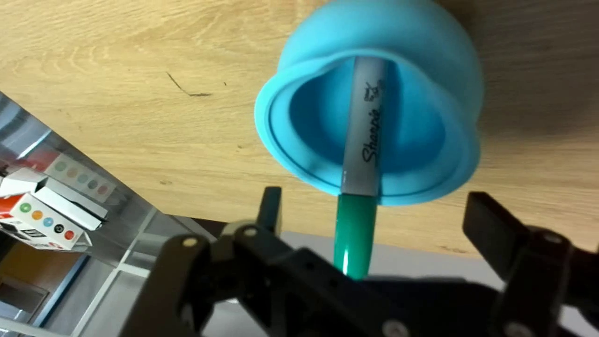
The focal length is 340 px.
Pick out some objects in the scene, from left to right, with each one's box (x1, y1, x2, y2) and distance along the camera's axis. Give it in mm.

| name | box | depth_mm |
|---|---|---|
| white cardboard box | [0, 168, 108, 230] | 842 |
| white cardboard box | [0, 193, 92, 250] | 750 |
| blue silicone bowl | [255, 0, 483, 205] | 160 |
| green sharpie marker | [334, 57, 387, 279] | 169 |

